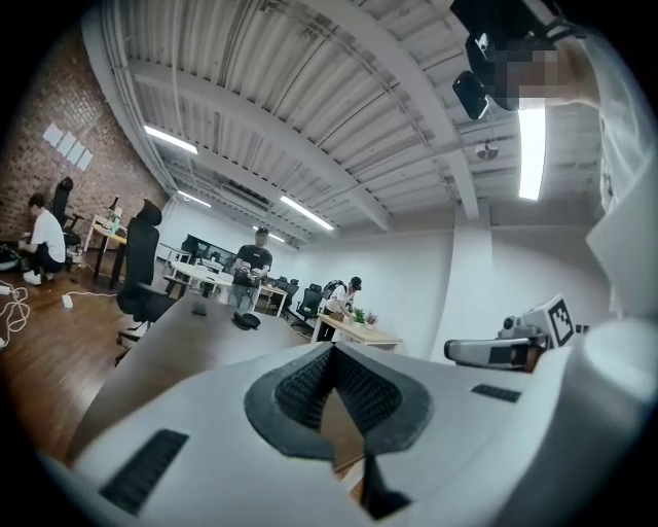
The depth of the point at (x=435, y=248) is 2.29 m.
The distance from the camera to the point at (x=311, y=274) is 4.83 m.
In the real scene, the point at (x=333, y=152) and the point at (x=352, y=196) are separated by 0.74 m, point to point.
The distance from the camera to the point at (x=333, y=152) exceeds that to the point at (x=408, y=134) by 0.64 m.
The range from the camera to the point at (x=395, y=179) is 2.15 m.
Judging by eye, the point at (x=352, y=196) is 2.45 m from the camera.
